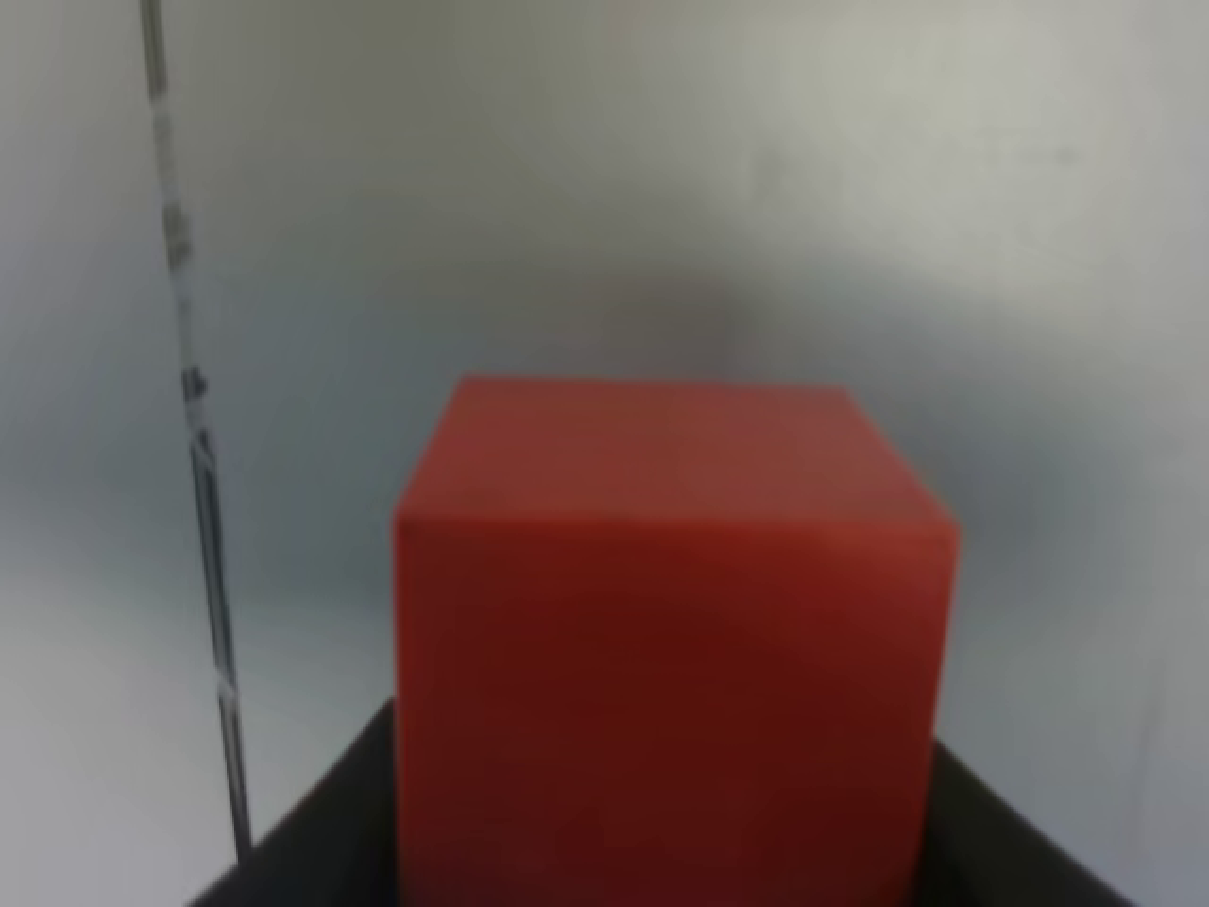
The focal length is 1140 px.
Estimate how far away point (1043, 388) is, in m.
0.15
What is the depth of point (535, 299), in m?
0.14
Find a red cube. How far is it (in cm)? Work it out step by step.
Position in the image: (673, 590)
Edge pixels: (397, 643), (941, 643)
Span in the image = 941 - 397 = 544 px
True span ~ 3.9 cm
Depth = focal length * true span / span in the image = 1140 * 3.9 / 544 = 8.2 cm
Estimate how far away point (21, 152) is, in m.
0.14
